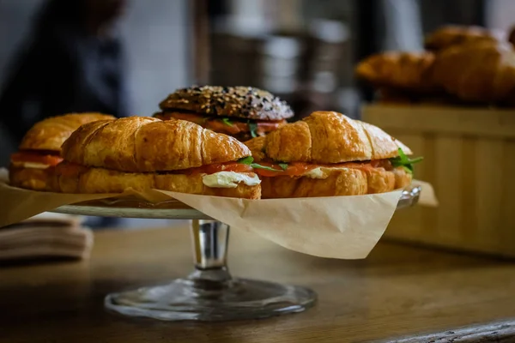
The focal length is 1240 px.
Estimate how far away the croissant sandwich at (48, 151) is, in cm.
99.8
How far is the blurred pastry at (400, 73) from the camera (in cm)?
129.8
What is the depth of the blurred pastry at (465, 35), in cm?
132.0
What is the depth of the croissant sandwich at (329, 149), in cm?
93.3
